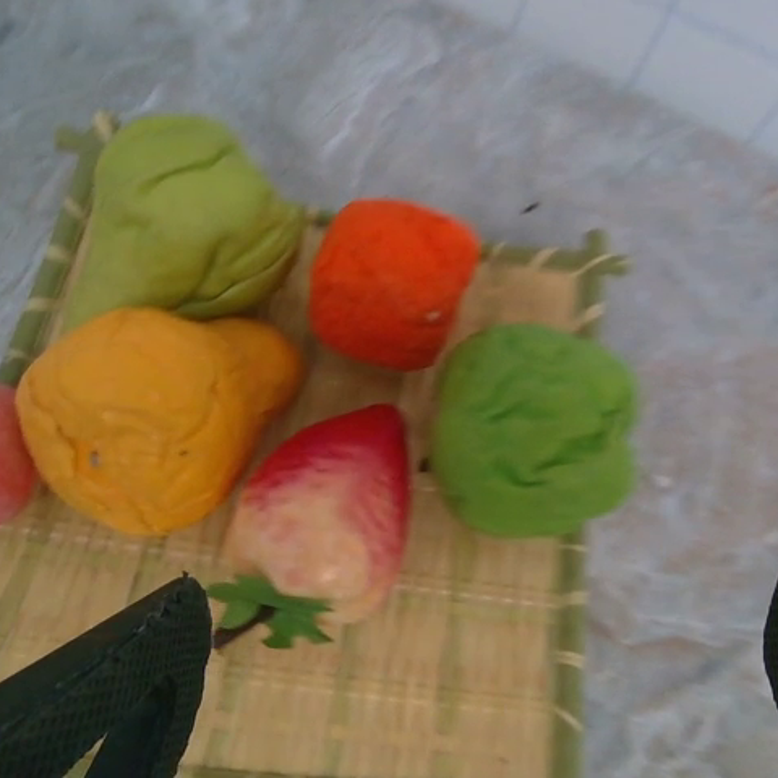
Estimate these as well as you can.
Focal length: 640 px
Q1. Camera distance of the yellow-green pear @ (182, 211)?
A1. 0.188 m

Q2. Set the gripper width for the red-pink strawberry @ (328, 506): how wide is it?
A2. 0.045 m

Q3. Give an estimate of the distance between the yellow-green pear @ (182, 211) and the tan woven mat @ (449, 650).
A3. 0.164 m

